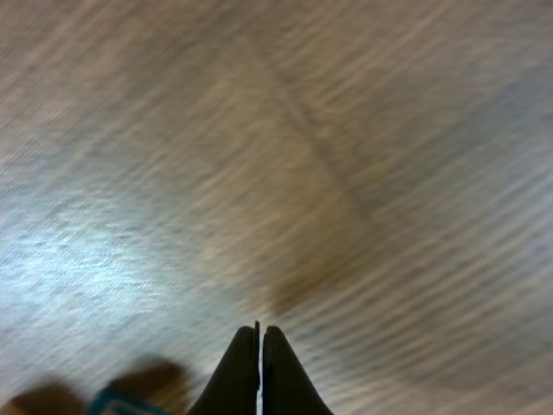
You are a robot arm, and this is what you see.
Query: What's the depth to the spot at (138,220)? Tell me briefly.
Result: The camera depth at the spot at (138,220) is 10.4 cm.
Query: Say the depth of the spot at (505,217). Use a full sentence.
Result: The estimated depth of the spot at (505,217) from the camera is 9.8 cm.
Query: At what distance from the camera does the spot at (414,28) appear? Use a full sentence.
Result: In camera coordinates, the spot at (414,28) has a depth of 9.0 cm.
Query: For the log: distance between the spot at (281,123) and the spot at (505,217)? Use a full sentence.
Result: The spot at (281,123) and the spot at (505,217) sit about 6.2 cm from each other.
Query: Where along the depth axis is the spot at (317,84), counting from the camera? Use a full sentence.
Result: The spot at (317,84) appears at a camera distance of 9.4 cm.
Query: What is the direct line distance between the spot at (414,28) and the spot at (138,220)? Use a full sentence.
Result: distance from the spot at (414,28) to the spot at (138,220) is roughly 8.6 cm
